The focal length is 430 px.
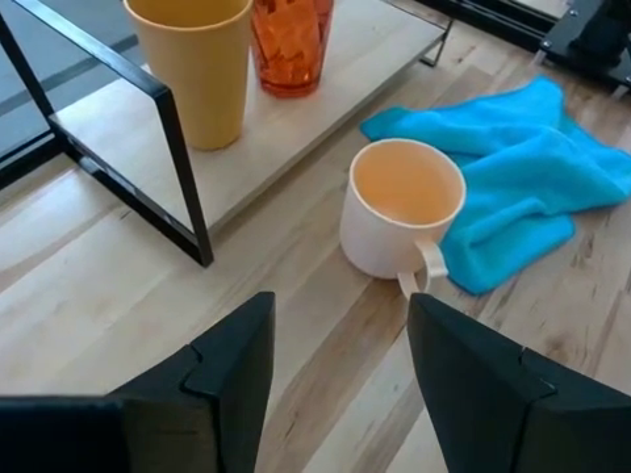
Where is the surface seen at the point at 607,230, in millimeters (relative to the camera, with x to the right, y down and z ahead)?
(290, -6, 423)

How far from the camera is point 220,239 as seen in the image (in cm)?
37.8

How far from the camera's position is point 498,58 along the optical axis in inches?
22.82

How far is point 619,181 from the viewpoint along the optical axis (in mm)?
431

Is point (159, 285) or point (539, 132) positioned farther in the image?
point (539, 132)

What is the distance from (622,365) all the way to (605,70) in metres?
0.392

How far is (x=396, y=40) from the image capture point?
0.498 meters

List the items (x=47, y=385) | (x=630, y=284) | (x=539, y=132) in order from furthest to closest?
(x=539, y=132), (x=630, y=284), (x=47, y=385)

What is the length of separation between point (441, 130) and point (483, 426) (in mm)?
424

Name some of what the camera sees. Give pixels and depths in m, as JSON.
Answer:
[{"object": "mug", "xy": [398, 209], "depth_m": 0.384}]

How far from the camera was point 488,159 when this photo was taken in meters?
0.421

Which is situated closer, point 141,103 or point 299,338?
point 299,338

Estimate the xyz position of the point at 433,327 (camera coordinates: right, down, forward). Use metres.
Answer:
(0.024, 0.019, 0.087)

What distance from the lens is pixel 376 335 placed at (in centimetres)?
34.0

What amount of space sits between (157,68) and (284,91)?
14.8 centimetres

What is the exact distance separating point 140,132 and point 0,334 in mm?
197

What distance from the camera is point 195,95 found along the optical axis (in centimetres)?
31.0

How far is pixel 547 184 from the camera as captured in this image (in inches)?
16.48
